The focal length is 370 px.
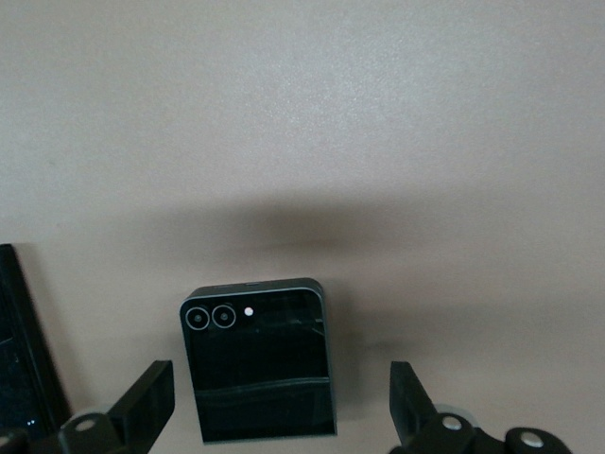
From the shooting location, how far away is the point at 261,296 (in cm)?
17.7

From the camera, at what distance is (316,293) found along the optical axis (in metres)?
0.175

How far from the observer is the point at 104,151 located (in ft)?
0.593

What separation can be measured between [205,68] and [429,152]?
0.113 meters

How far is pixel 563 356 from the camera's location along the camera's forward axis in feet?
0.621

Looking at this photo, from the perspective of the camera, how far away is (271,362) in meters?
0.184

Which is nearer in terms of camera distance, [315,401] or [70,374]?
[315,401]

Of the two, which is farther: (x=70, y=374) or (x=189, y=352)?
(x=70, y=374)

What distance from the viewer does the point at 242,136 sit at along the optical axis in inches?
6.93

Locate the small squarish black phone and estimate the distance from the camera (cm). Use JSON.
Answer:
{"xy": [258, 364], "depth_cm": 18.4}

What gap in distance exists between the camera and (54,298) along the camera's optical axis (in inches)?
7.79

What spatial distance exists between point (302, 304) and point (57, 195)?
137 millimetres

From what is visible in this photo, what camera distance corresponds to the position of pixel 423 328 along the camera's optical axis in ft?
0.625

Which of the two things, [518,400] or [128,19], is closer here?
[128,19]

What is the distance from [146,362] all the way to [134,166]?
4.24 inches

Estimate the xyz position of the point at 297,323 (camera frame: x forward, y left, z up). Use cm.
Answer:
(17.9, 0.4, -4.5)

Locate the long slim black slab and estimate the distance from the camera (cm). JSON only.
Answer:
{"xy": [18, 350], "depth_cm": 19.2}

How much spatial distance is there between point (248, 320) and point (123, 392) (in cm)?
9.4

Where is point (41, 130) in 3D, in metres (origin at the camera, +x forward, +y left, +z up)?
(0.180, 0.131, 0.050)
